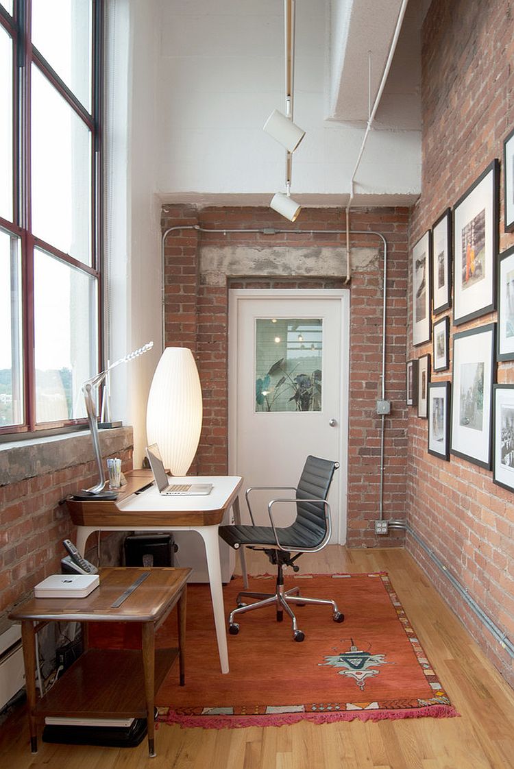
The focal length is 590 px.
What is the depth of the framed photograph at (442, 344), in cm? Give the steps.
Edge pixels: (441, 318), (441, 371)
Actual size ≈ 34.3 cm
Apparent size = 371 − 318 = 53 px
Depth = focal length × actual size ÷ apparent size = 590 × 34.3 ÷ 53 = 381.8 cm
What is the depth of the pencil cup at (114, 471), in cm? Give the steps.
Edge pixels: (113, 458), (116, 489)
Actual size ≈ 16.9 cm
Apparent size = √((116 − 113)² + (489 − 458)²) = 31 px
Depth = focal length × actual size ÷ apparent size = 590 × 16.9 ÷ 31 = 321.6 cm
